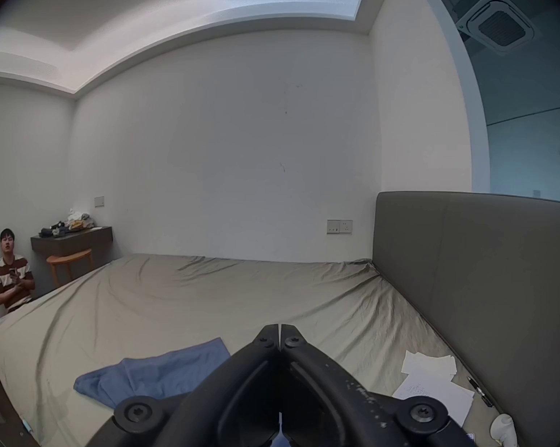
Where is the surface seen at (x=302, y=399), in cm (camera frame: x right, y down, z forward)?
(0.9, 7.2, 6.4)

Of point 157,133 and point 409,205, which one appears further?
point 157,133

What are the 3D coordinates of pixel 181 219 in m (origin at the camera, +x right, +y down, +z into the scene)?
(-0.746, -0.038, 1.454)

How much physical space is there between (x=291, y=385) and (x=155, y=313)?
87.8 cm

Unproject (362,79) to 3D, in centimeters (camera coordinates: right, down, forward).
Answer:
(59.1, -107.3, 119.9)

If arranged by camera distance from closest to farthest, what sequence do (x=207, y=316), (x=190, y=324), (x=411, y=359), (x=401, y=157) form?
(x=411, y=359)
(x=190, y=324)
(x=207, y=316)
(x=401, y=157)

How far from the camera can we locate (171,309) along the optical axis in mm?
749

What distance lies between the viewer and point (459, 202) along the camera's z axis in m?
0.477

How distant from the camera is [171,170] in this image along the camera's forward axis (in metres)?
1.411

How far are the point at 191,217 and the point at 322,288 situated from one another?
3.471 ft

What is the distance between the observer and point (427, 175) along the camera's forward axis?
751 mm

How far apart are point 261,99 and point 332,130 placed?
0.542 meters

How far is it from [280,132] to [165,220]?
1.087 meters

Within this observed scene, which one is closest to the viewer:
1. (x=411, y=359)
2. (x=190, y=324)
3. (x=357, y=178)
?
(x=411, y=359)

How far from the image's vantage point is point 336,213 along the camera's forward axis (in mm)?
1347

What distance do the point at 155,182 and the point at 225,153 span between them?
2.089 feet

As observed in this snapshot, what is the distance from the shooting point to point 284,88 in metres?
1.266

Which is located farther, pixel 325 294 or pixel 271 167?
pixel 271 167

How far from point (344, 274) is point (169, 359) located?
1.006m

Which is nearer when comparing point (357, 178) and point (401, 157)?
point (401, 157)

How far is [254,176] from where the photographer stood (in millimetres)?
1366

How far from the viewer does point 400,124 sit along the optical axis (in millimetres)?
960

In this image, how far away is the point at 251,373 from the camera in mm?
62
